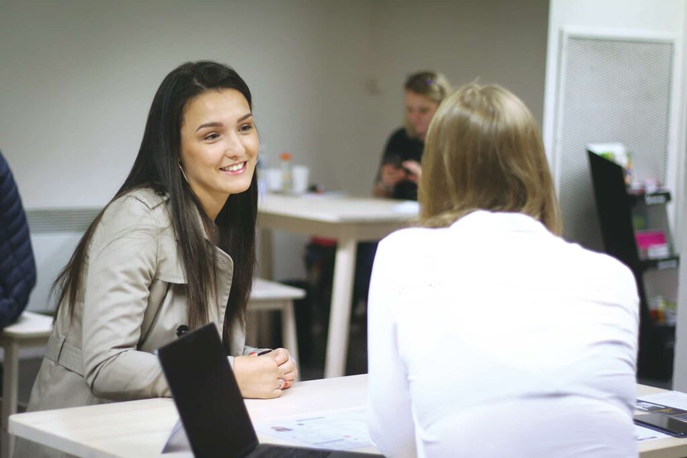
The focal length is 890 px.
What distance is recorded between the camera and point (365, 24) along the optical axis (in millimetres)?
6406

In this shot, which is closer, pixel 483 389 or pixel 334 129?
pixel 483 389

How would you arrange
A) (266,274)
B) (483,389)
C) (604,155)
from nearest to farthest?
(483,389), (604,155), (266,274)

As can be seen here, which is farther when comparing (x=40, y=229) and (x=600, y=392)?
(x=40, y=229)

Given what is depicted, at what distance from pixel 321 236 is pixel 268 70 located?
2.12 meters

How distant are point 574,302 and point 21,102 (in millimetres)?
4121

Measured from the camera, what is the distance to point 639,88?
15.9ft

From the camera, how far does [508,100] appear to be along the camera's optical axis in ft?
4.40

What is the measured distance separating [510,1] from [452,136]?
448 centimetres

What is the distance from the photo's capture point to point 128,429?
143cm

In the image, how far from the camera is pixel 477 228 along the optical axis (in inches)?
50.7

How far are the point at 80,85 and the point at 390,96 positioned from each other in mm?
2289

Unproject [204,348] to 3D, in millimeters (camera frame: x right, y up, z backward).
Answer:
(-198, -171, -1272)

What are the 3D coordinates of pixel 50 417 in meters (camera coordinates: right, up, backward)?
(-0.49, -0.32, -1.49)

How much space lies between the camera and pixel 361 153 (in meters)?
6.48

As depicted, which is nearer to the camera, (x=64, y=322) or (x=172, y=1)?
(x=64, y=322)

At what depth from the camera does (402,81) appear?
6.23 m

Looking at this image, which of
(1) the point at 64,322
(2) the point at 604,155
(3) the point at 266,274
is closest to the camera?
(1) the point at 64,322

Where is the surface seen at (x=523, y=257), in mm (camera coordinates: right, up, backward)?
(252, -40, -1243)

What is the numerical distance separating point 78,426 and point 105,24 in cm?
395

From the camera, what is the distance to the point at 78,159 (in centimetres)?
497

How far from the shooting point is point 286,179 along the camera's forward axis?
5168mm

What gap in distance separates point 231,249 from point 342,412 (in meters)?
0.47
